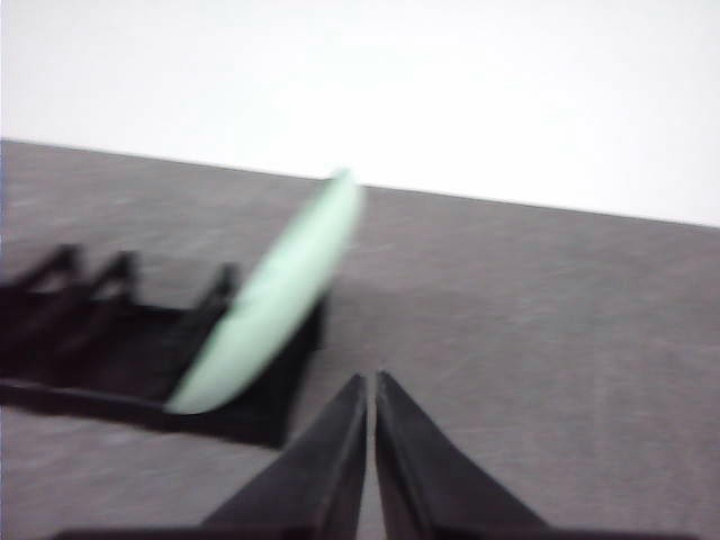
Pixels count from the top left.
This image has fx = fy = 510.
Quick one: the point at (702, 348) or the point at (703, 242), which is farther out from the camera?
The point at (703, 242)
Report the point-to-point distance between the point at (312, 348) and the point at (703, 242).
About 55.2 cm
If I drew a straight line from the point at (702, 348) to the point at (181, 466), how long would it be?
About 46.7 cm
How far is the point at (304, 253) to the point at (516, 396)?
About 23.9 cm
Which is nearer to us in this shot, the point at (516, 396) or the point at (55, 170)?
The point at (516, 396)
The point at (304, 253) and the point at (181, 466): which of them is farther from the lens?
The point at (181, 466)
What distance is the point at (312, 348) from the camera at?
About 42.5 cm
